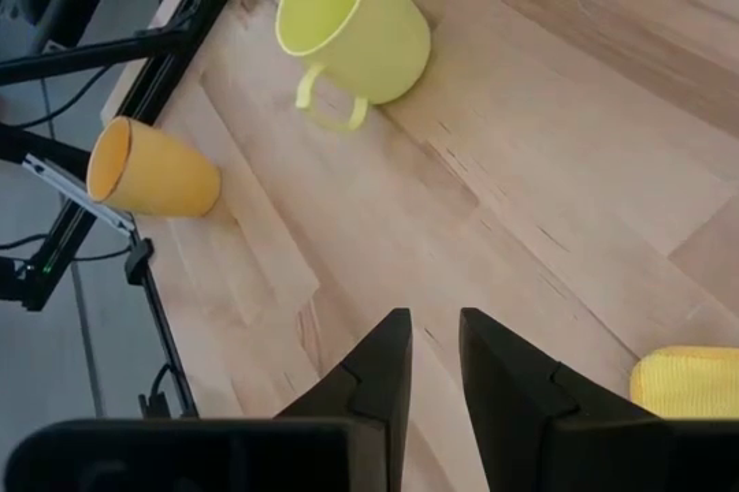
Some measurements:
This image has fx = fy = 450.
[request] Euclidean distance, fingertips → the yellow-green mug at 357,40? In centimeters, please.
[reply] 24.3
[request] how far do I still have to push forward to be even with the yellow cloth at 693,381
In centimeters, please.
[reply] 7.7
[request] What 3D move, in the hand's own frame, puts the fingertips on the looped handle at 307,84? In centimeters, please. Count right and down and forward as positive.
[reply] [-7.4, -5.5, +23.3]
[request] Up or down, in the image from the gripper's camera, to point the fingers at the yellow cloth at 693,381?
[reply] down
